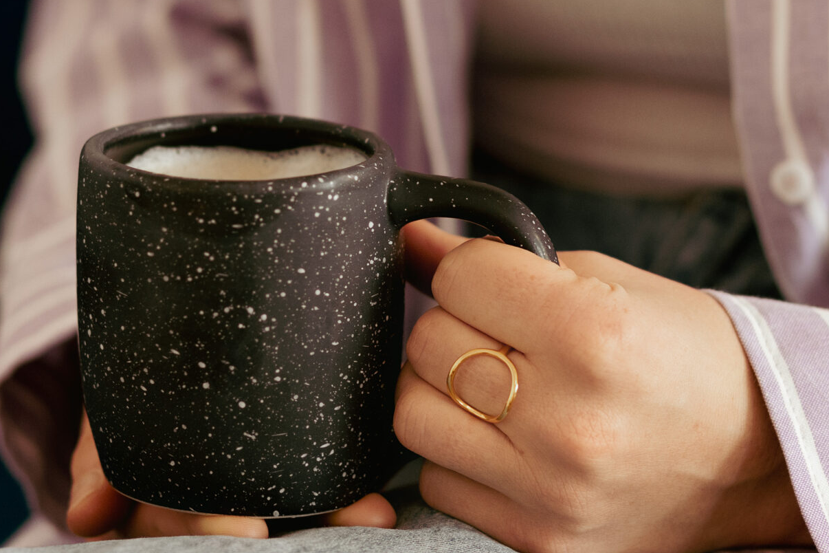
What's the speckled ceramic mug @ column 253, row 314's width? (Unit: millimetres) 94 millimeters
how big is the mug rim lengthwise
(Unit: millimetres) 83 millimeters
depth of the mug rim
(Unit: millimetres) 452 millimeters
